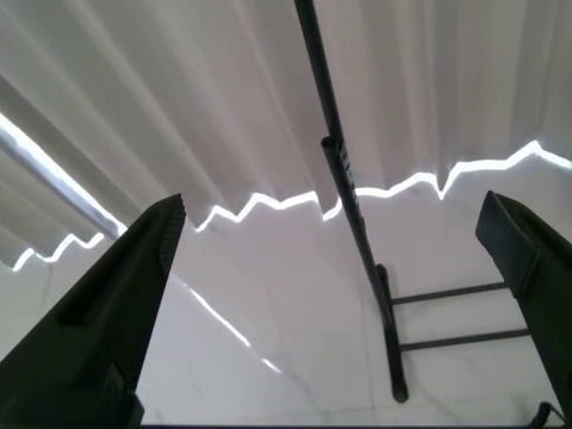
1. Depth of pixel (167, 314) from the viewer, in metres?
roughly 1.38 m
2. From where the camera stands, is pixel (570, 201) or pixel (451, 159) closer?
pixel (570, 201)
3. Does the gap between the lens and pixel (254, 216) exceed 0.99 m? Reply YES or NO.
YES
4. Report the depth value at pixel (305, 213). Report lengths in metres.
roughly 1.45 m
5. Find out if pixel (223, 267) is farther than 3 m from the camera
Reply YES or NO.
NO
6. How far does pixel (405, 315) lie from the point of view of this shot, in metres?
roughly 1.12 m
